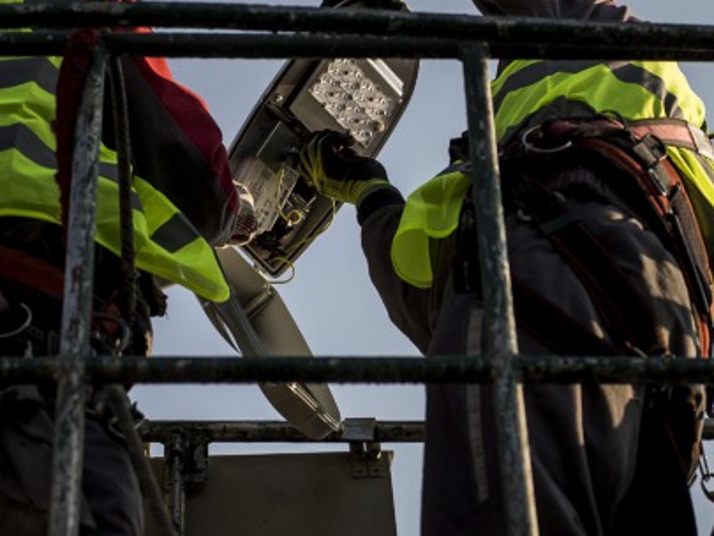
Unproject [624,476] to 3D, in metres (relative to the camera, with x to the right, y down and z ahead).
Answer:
(0.45, 0.35, 3.03)

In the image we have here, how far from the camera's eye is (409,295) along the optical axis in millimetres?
3995

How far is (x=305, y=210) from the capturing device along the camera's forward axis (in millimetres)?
5052

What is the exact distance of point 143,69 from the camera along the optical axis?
329 cm

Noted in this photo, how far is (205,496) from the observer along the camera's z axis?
4214mm

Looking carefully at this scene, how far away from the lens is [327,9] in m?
2.53

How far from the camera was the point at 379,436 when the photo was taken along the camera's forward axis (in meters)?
4.33

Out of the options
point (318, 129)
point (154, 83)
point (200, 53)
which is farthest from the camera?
point (318, 129)

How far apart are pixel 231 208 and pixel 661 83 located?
1.04 meters

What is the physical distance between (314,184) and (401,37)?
2373mm

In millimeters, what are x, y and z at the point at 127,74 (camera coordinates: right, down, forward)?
(-426, -359, 3292)

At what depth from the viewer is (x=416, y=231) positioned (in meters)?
3.73

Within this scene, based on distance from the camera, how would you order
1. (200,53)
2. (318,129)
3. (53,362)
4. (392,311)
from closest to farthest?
(53,362)
(200,53)
(392,311)
(318,129)

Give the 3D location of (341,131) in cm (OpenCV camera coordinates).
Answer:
(-4, -38, 496)

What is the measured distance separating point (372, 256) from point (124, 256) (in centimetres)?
145

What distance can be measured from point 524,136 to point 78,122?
1334 mm

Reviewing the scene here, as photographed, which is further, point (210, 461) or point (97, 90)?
point (210, 461)

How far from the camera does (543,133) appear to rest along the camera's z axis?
3.56 m

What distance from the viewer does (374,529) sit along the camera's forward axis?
4188mm

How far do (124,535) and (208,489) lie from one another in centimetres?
159

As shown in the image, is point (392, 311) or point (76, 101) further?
point (392, 311)

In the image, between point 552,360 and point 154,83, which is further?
point 154,83

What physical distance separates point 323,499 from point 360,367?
2.22 m
